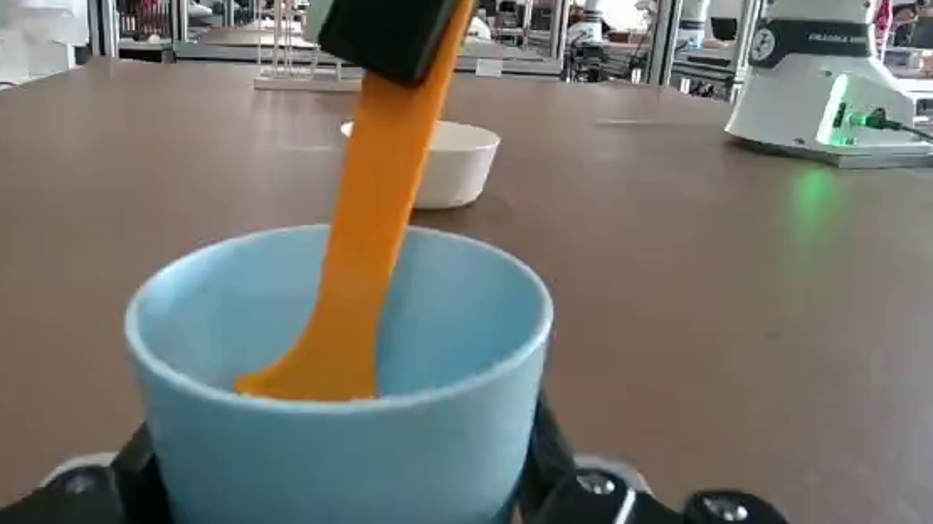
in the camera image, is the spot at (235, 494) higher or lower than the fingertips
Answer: lower
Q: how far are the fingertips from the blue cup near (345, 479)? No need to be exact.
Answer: 3 inches
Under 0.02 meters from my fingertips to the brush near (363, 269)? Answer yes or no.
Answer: no
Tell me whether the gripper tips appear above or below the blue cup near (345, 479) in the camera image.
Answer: above
